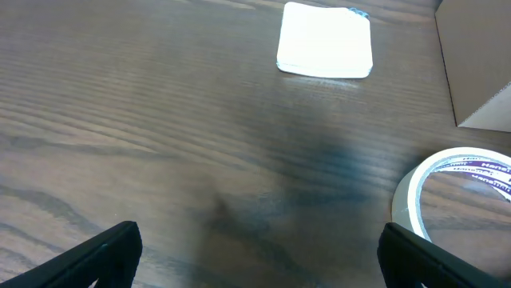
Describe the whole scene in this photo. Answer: A dark brown, wood-grained surface fills most of the view, with a flat, pale, rounded item near the top. On the right are a ring-shaped roll and part of a box-like object, both cut off by the edge. Two dark gripper fingers reach in from the bottom corners.
I need the distance from the fingertips to the box at column 479, row 65. Answer: 7.8 inches
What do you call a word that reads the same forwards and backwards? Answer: It is called a palindrome.
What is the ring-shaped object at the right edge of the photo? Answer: It looks like a white roll of tape.
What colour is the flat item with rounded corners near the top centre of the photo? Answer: It is white, with a small bit of blue at one corner.
Determine how far the end effector tips are from the white tape roll at column 451, row 188. Answer: 6.2 inches
